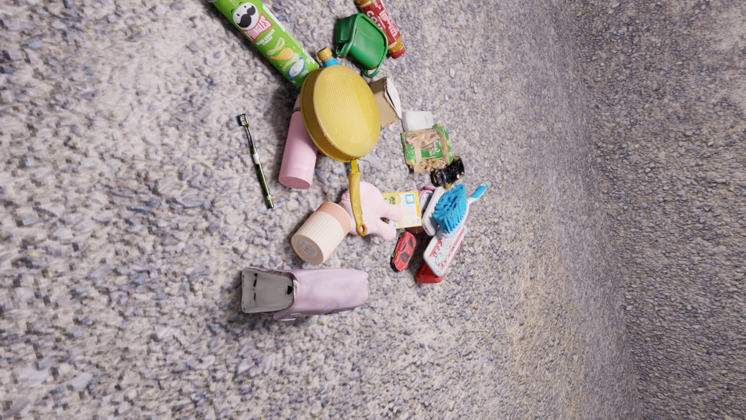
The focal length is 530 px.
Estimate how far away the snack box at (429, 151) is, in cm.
142.9
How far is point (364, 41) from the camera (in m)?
1.230
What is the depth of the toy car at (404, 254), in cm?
134.1
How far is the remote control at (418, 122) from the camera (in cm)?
146.4
